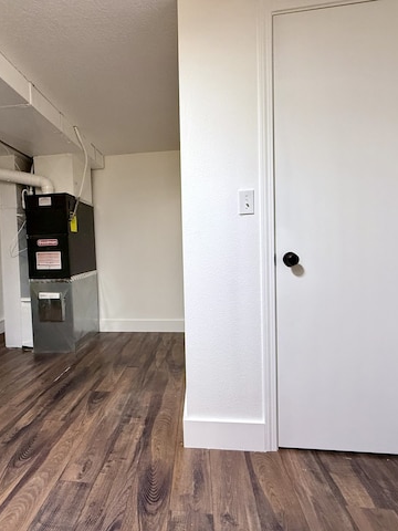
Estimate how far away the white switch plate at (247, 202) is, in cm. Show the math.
Edges: (246, 189), (246, 215)
Real size ≈ 11.9 cm
Size in the image = 215 - 189 = 26 px
Focal length ≈ 290 px
Distance from the camera = focal length * real size / size in the image = 290 * 11.9 / 26 = 132.7 cm
